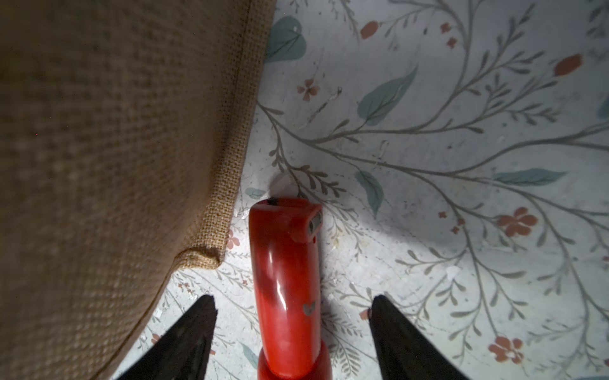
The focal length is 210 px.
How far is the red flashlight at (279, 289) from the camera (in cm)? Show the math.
Actual size ~ 3.4 cm
Opposite edges: (254, 291), (320, 287)
Size in the image = sqrt((320 - 254)**2 + (291 - 287)**2) = 66 px
Distance = focal length * actual size / size in the image = 210 * 3.4 / 66 = 10.8 cm
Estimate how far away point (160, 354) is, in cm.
6.3
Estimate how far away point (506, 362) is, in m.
0.127
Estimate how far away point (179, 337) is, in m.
0.070
